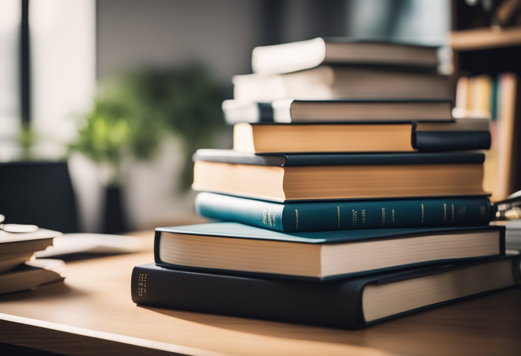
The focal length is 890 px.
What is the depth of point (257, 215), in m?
0.710
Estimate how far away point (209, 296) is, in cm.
67.4
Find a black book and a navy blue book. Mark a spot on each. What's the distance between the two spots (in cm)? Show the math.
Black book: at (338, 175), depth ≈ 70.7 cm
Navy blue book: at (318, 248), depth ≈ 63.3 cm
Offset in the image plane ≈ 5.7 cm
Depth offset = 70.7 − 63.3 = 7.4 cm
Total distance = √(offset in the image plane² + depth offset²) = √(5.7² + 7.4²) = 9.3 cm
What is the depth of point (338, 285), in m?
0.633
